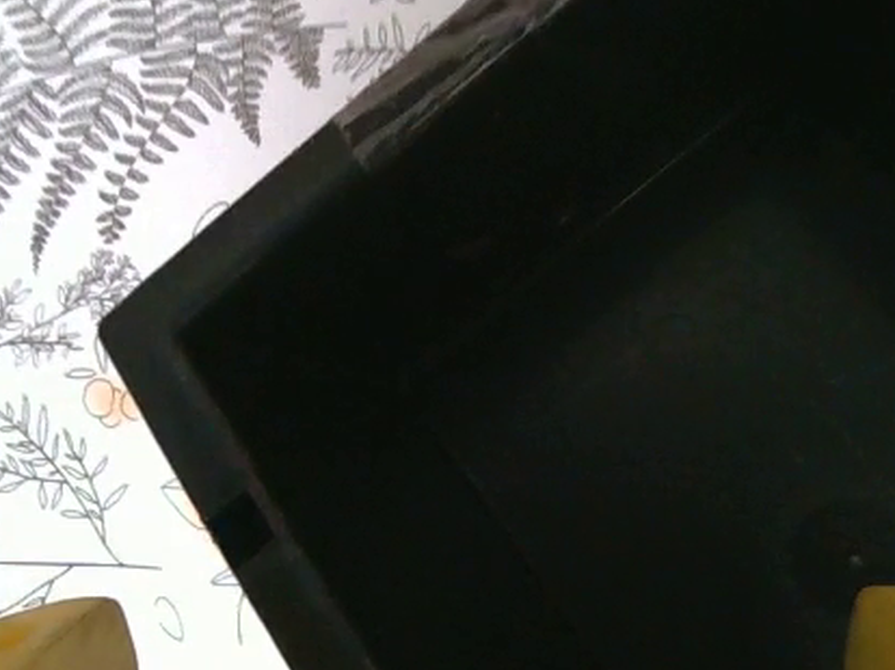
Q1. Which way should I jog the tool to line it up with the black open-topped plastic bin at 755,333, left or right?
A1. right

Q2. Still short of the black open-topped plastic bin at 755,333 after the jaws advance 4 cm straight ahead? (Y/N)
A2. Y

